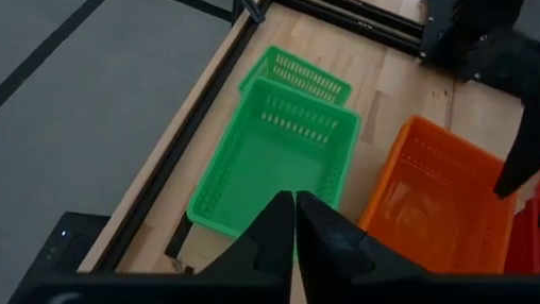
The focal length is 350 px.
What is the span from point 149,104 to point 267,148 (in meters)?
1.242

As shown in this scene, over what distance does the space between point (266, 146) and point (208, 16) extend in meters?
1.607

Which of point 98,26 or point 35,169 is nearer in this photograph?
point 35,169

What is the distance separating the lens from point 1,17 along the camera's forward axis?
1.576 m

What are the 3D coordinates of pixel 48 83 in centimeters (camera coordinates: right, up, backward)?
(-94.2, 29.1, -144.4)

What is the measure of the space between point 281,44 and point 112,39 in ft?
4.214

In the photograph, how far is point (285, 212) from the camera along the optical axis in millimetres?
89

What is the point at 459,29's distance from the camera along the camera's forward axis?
1.968 feet

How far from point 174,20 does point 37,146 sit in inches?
34.20

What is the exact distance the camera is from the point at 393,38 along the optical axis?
666mm

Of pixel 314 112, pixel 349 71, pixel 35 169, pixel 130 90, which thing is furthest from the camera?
pixel 130 90

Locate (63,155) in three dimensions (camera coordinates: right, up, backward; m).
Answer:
(-0.790, -0.014, -1.303)

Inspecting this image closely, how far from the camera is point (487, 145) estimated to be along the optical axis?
59.9 centimetres

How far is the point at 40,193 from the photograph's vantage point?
4.014 ft

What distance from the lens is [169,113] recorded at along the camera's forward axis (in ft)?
4.787

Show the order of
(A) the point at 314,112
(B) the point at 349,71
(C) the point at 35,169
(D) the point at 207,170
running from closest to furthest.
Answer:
(D) the point at 207,170, (A) the point at 314,112, (B) the point at 349,71, (C) the point at 35,169

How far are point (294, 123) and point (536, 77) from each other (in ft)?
0.672

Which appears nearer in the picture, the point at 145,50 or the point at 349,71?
the point at 349,71

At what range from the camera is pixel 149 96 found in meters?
1.486

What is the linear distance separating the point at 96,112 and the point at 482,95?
1.357 metres

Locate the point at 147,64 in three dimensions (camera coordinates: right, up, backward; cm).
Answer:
(-56.3, 40.2, -156.7)

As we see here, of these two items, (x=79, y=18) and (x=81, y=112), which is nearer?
(x=81, y=112)

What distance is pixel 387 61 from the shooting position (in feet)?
2.141
